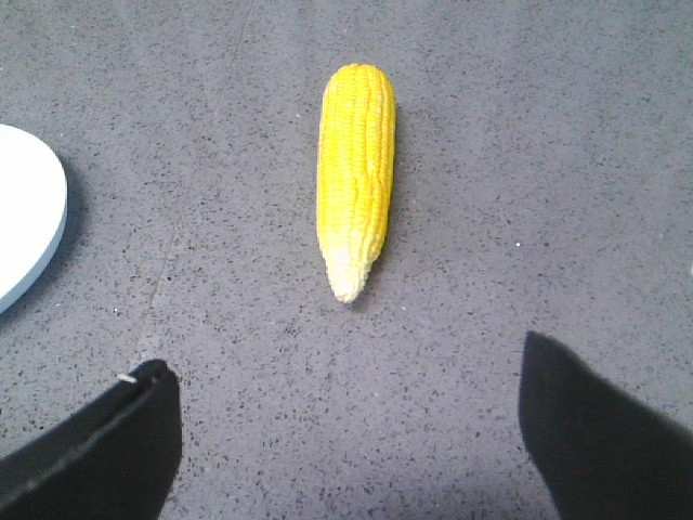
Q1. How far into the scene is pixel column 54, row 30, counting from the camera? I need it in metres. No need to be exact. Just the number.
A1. 0.48

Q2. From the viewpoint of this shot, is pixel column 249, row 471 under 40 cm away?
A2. yes

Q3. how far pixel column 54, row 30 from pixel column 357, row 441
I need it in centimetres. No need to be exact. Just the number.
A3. 45

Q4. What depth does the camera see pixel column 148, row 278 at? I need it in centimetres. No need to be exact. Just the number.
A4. 33

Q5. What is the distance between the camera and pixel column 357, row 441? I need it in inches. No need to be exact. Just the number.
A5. 11

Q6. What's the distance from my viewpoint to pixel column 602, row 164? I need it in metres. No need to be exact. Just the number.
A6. 0.38

